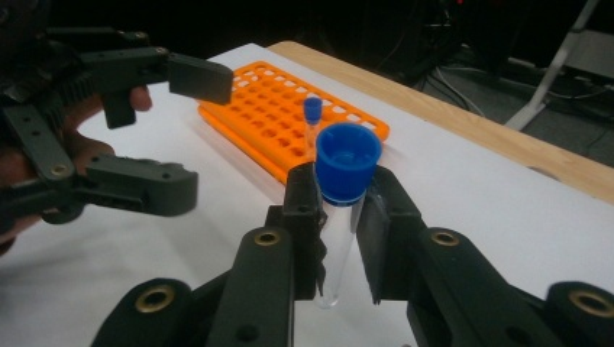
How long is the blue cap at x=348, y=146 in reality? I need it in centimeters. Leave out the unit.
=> 1.8
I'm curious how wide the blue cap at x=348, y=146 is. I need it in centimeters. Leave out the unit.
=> 1.2
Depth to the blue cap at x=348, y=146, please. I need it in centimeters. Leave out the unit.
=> 6.9
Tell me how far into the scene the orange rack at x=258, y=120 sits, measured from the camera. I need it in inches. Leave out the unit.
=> 14.4
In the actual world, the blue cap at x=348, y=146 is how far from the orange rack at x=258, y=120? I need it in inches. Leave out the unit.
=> 12.1
